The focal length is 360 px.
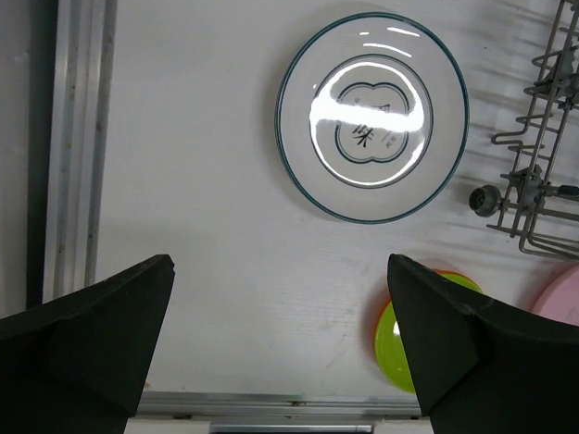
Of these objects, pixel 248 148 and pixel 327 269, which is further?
pixel 327 269

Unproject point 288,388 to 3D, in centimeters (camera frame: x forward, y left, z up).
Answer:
(42.0, 0.1, -20.1)

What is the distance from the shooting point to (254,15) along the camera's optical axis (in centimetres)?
34.0

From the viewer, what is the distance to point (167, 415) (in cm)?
40.1

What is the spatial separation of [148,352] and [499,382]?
108 mm

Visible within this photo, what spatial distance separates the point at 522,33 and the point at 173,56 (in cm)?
36.9

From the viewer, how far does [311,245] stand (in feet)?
1.288

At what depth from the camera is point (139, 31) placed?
1.069ft

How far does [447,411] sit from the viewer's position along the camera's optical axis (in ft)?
0.306

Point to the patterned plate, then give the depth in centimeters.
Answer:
(372, 117), 36.8 centimeters

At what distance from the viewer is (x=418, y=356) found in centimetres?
11.5

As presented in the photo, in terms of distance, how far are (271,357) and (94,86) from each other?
33.1 centimetres

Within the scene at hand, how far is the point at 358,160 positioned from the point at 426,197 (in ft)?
0.275

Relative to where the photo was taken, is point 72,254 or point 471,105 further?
point 471,105

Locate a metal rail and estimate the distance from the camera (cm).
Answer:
(81, 134), 34.0 cm

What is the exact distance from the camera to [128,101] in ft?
1.097

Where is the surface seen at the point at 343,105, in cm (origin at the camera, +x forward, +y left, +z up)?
(36.0, -5.3, 11.1)

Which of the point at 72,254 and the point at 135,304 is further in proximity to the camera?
the point at 72,254

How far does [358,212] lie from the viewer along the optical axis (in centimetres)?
37.7

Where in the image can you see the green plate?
(396, 339)
